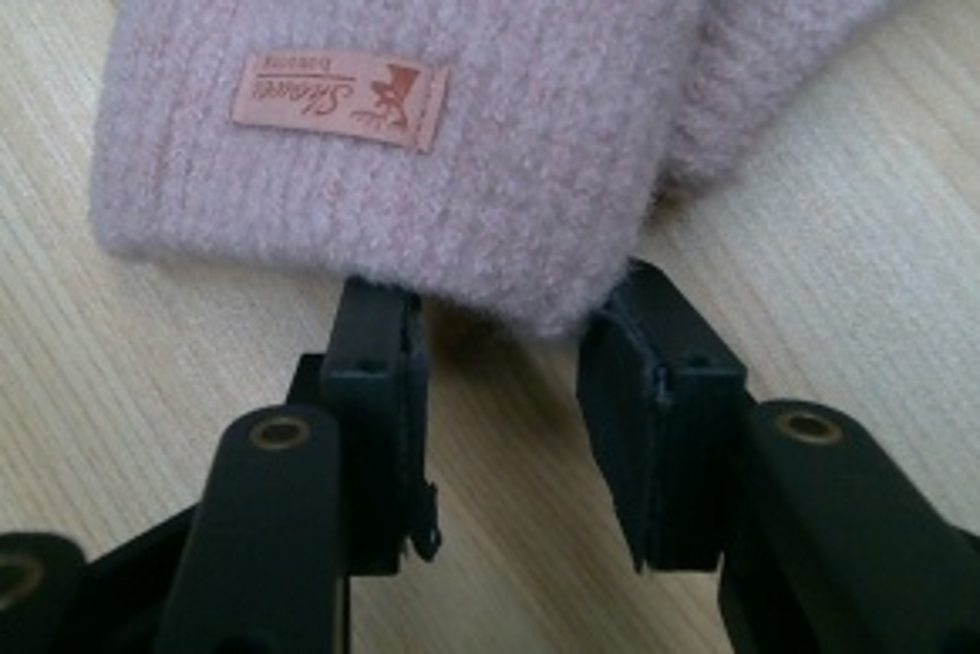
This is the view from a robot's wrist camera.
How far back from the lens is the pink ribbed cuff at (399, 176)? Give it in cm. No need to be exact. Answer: 10
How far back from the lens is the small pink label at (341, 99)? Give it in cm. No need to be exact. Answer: 10
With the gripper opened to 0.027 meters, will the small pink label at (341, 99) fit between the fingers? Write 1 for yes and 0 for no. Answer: 1
